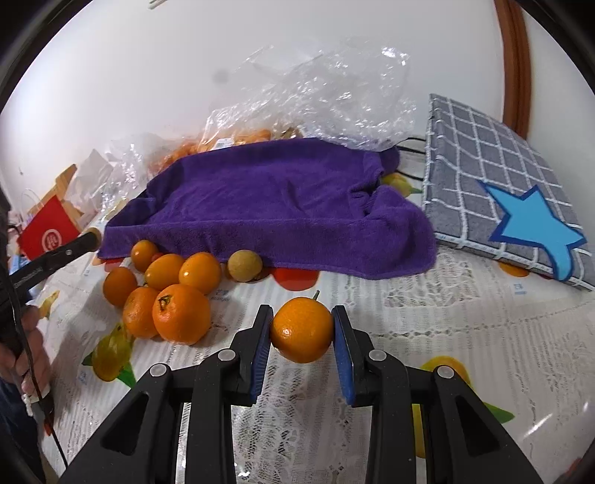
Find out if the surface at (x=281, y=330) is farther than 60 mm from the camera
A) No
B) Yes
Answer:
B)
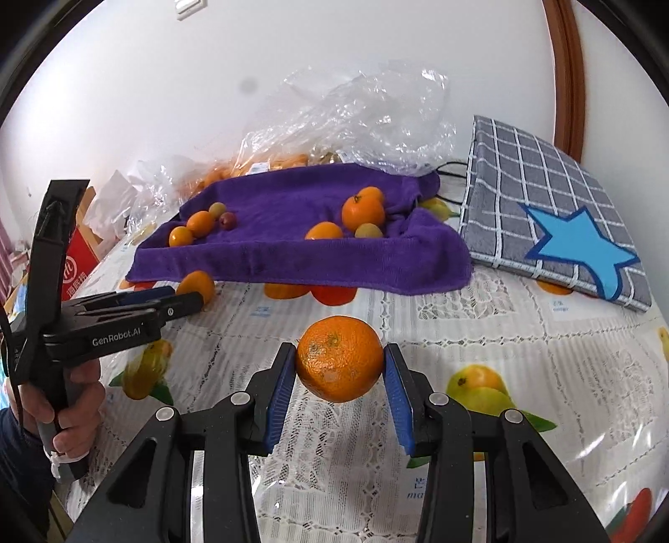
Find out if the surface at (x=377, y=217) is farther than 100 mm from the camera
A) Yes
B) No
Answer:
A)
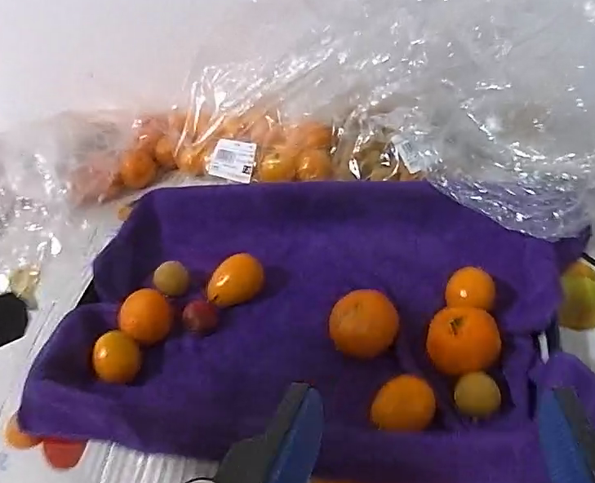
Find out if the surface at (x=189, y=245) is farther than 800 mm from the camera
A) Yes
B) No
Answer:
B)
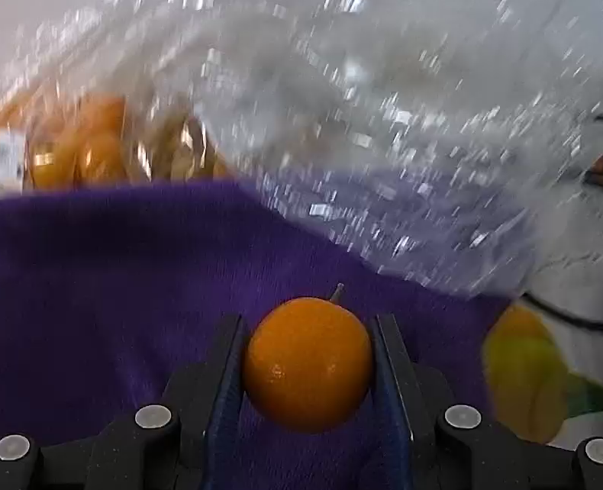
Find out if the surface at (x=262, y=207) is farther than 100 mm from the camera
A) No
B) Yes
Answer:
B)
